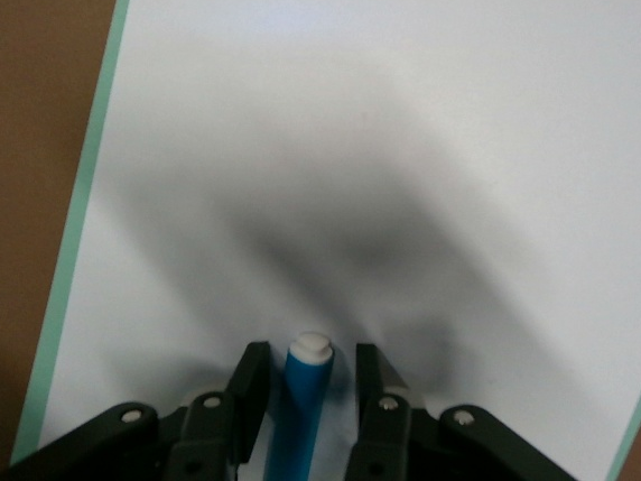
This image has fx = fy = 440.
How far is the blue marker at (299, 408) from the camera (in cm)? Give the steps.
Real size ≈ 1.5 cm
Opposite edges: (279, 404), (321, 413)
Size in the image = sqrt((321 - 279)^2 + (413 - 404)^2) = 43 px
Distance from the camera = focal length * real size / size in the image = 440 * 1.5 / 43 = 15.3 cm
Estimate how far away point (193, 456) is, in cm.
9.0
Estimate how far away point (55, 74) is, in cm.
15.1
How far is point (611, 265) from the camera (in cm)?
15.0
